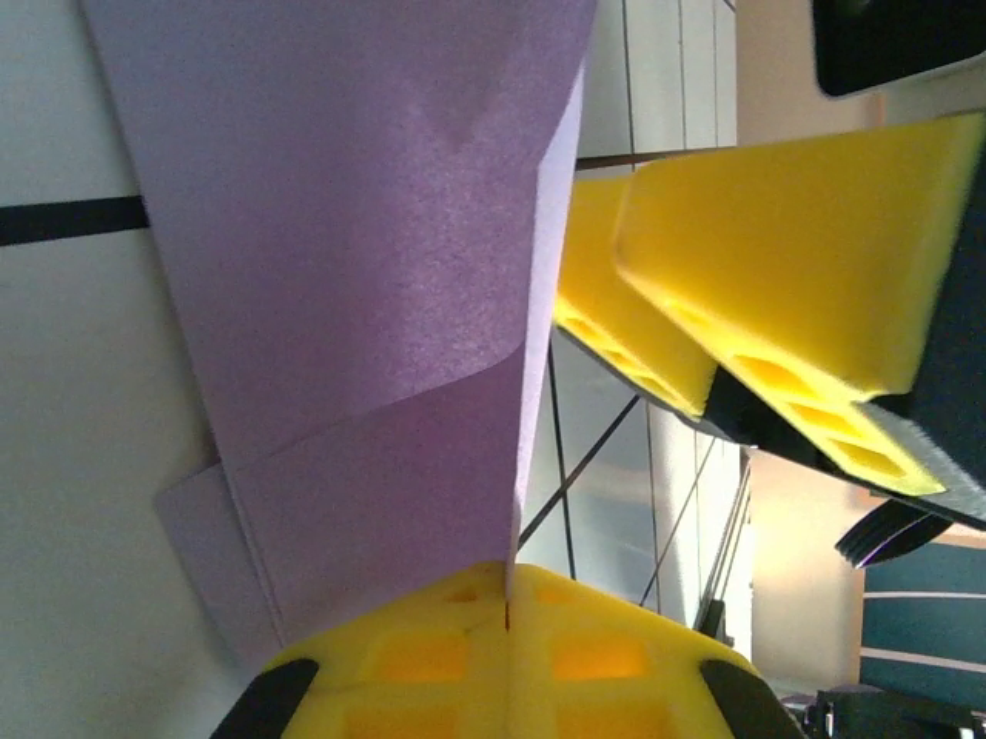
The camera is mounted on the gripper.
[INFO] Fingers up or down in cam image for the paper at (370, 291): Up.
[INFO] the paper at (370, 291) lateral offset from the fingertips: 2.1 centimeters left.
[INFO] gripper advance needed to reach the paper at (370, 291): 2.5 centimeters.
